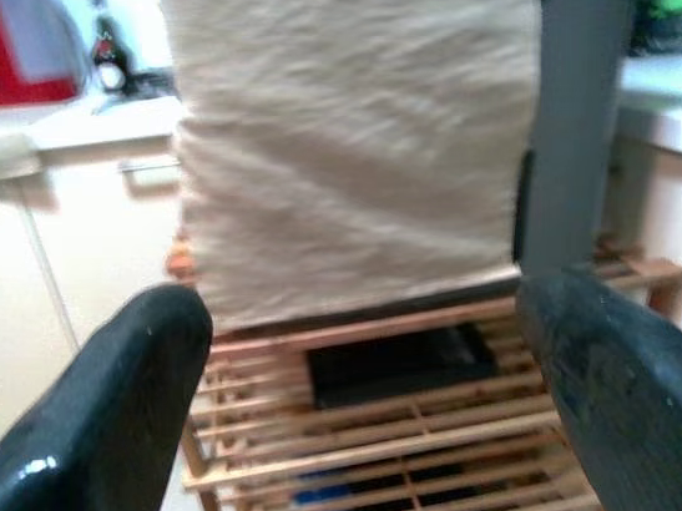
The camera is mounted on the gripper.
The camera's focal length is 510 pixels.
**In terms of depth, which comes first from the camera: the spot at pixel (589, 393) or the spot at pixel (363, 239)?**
the spot at pixel (589, 393)

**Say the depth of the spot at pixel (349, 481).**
about 861mm

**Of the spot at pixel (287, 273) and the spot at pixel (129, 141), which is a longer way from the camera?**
the spot at pixel (129, 141)

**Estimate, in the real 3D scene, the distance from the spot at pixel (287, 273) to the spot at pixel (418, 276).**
about 137mm

